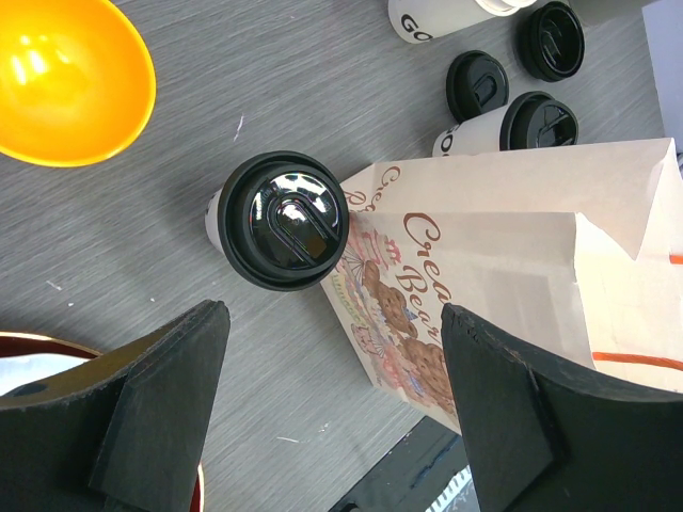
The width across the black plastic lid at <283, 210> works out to 8 cm.
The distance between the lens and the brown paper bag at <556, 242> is 16 cm.
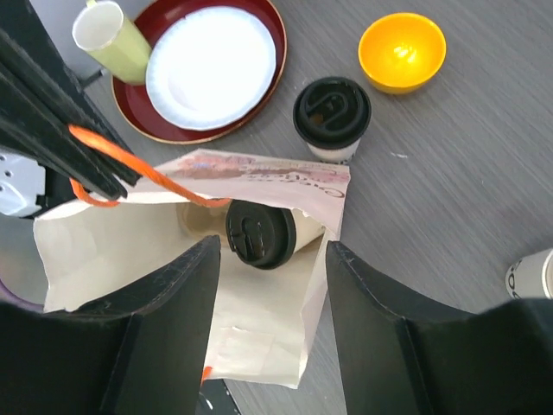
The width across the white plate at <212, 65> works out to 21 cm.
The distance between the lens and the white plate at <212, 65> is 54 cm.
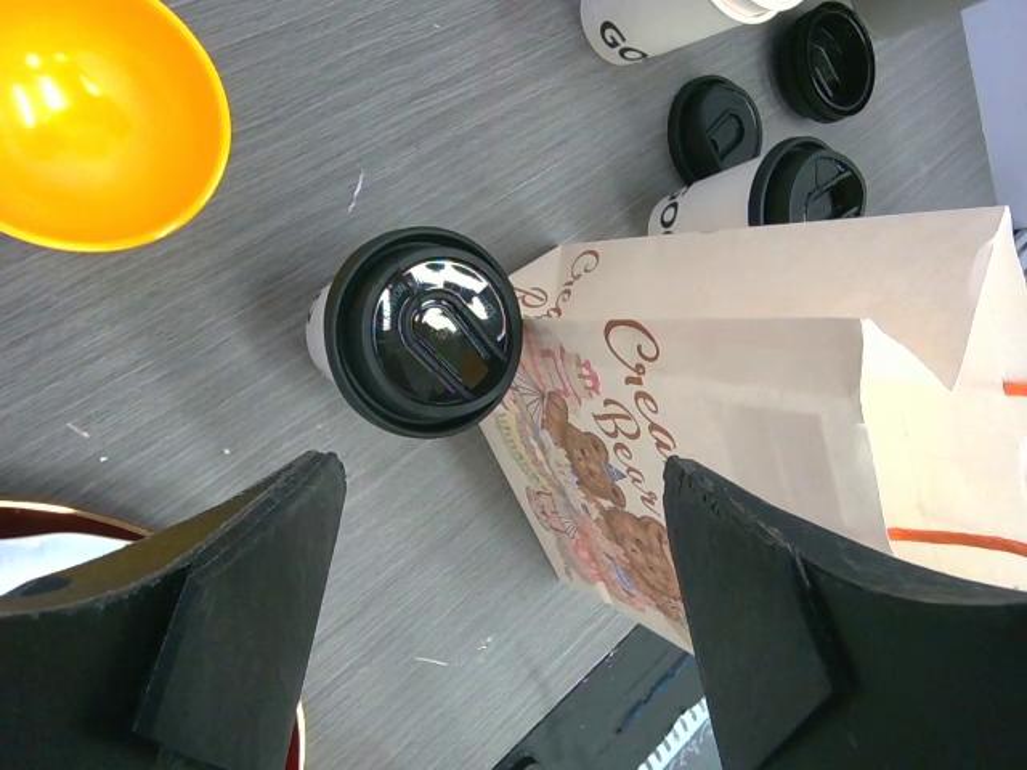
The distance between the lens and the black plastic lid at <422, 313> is 25 cm.
